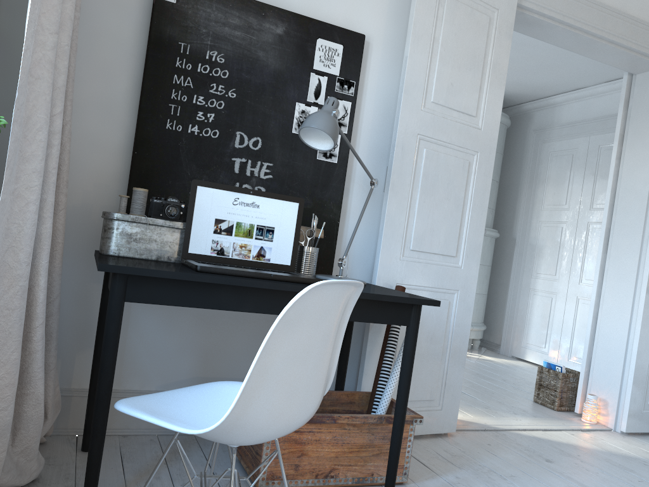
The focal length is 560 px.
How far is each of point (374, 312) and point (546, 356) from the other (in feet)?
14.0

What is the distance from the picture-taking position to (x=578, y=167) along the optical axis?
218 inches

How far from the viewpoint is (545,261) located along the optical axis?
19.0 ft

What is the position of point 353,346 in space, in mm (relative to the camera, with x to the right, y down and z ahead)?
(143, 459, 2783)

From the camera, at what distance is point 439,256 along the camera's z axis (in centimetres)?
281

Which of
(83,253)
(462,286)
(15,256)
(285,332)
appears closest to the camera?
(285,332)

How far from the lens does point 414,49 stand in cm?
261

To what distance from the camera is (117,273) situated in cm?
164

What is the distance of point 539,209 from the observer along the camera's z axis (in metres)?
5.96

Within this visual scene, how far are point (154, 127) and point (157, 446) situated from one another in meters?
1.29

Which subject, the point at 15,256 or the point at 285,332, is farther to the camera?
the point at 15,256

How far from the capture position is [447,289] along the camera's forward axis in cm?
286

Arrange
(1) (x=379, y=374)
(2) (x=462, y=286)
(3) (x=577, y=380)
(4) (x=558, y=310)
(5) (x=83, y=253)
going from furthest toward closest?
(4) (x=558, y=310)
(3) (x=577, y=380)
(2) (x=462, y=286)
(1) (x=379, y=374)
(5) (x=83, y=253)

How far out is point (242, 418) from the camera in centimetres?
121

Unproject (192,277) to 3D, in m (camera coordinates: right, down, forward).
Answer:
(-0.39, 0.07, 1.68)

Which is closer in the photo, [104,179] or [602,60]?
[104,179]

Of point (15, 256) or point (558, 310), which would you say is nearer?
point (15, 256)

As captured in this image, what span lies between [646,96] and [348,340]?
8.74ft

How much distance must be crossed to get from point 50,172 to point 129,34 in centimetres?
99

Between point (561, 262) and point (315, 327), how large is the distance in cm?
493

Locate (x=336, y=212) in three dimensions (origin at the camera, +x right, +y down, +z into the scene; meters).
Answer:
(0.06, -0.19, 2.64)

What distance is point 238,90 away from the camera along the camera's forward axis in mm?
2422

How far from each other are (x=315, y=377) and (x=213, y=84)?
4.96 ft
